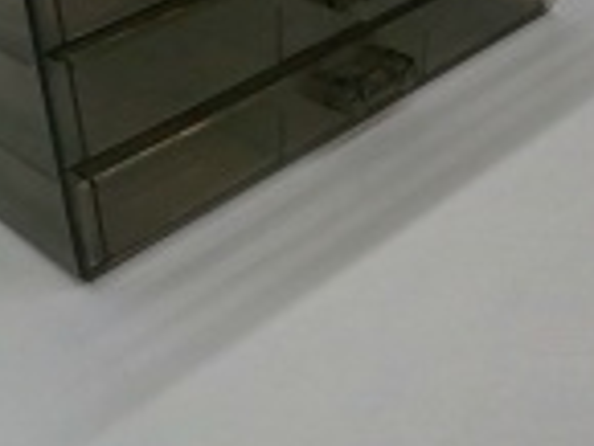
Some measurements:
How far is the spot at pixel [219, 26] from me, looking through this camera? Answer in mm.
254
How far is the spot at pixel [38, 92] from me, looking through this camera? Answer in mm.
221
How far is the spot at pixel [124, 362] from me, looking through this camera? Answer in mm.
231
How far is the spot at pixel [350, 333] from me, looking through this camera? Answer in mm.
241
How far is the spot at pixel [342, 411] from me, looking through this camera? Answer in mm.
219
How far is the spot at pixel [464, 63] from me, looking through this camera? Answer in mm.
362
